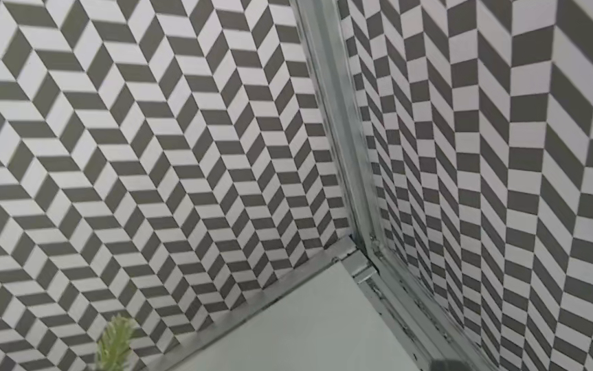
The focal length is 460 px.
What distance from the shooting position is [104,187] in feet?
1.445

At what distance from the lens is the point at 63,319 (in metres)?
0.511

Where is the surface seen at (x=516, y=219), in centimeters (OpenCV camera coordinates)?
(15.8, 2.0, 38.2)

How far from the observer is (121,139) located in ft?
1.376

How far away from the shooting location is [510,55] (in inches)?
11.30

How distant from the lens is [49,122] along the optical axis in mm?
370

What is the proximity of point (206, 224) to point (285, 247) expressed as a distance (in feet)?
0.448

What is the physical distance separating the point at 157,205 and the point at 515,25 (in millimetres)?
362

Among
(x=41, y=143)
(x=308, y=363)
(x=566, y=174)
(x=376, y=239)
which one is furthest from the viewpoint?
(x=376, y=239)

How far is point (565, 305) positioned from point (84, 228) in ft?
1.372

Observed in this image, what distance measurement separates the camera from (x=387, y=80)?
431 millimetres

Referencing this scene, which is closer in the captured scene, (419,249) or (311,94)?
(311,94)

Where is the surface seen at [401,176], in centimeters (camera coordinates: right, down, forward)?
(10.8, -1.2, 53.0)

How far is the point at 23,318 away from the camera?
1.574 feet

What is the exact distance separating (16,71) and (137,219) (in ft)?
0.661

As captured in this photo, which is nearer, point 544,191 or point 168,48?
point 544,191

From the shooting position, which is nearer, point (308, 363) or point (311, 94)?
point (311, 94)

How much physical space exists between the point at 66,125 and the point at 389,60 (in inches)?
11.35

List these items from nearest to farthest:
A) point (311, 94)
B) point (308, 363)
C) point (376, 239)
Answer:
point (311, 94) < point (308, 363) < point (376, 239)

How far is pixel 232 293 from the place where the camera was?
2.085 feet

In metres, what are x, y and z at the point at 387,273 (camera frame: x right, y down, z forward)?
(0.115, 0.105, 0.672)

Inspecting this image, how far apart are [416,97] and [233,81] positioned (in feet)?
0.554

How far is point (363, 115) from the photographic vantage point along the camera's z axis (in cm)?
52.2
